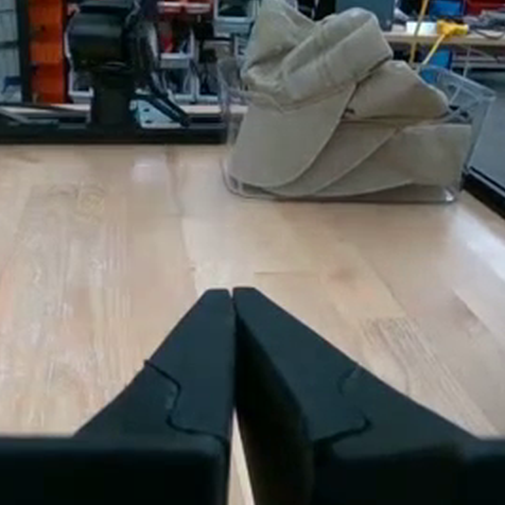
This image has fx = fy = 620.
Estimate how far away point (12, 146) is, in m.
0.729
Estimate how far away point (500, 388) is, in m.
0.345
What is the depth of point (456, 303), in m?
0.426
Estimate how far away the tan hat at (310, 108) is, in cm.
58.8
